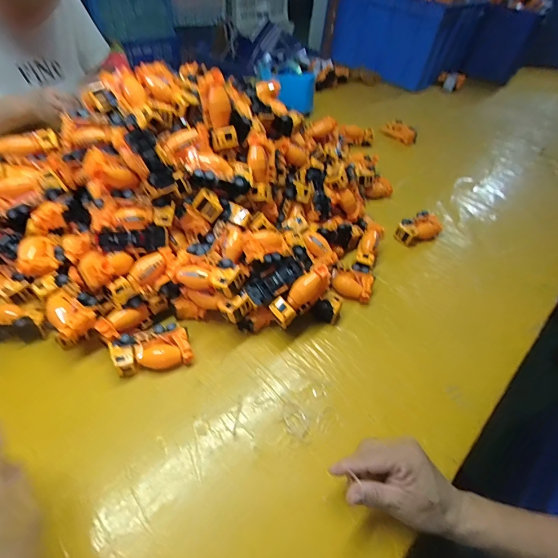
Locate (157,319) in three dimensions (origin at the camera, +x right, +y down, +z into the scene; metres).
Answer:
(-0.189, 0.062, 0.538)

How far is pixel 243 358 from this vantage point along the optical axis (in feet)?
1.680

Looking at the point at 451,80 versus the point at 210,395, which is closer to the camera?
the point at 210,395

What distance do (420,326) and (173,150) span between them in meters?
0.510

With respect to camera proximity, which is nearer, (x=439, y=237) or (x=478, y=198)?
(x=439, y=237)

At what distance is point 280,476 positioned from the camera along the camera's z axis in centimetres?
41.0

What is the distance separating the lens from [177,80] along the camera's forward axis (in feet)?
1.901

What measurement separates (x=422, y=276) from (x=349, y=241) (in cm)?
15.7

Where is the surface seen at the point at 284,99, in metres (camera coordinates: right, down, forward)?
(0.016, -0.589, 1.142)

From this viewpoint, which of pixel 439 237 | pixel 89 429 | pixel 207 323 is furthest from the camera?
pixel 439 237

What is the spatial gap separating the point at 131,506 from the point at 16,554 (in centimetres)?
12.7

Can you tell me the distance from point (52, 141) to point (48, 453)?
18.64 inches

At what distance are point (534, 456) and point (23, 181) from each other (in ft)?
4.925

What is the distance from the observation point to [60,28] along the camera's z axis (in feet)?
2.989

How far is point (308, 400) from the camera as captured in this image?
0.477m

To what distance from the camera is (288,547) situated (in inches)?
14.49

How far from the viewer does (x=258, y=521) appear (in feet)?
1.252

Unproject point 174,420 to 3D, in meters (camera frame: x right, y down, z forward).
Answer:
(-0.133, 0.180, 0.444)

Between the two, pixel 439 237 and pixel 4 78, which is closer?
pixel 439 237

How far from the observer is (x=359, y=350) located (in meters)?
0.549

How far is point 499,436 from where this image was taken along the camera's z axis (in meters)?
1.147

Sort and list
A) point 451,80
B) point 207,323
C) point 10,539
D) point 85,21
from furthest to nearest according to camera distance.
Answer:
point 451,80 → point 85,21 → point 207,323 → point 10,539

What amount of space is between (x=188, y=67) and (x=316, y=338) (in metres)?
0.571
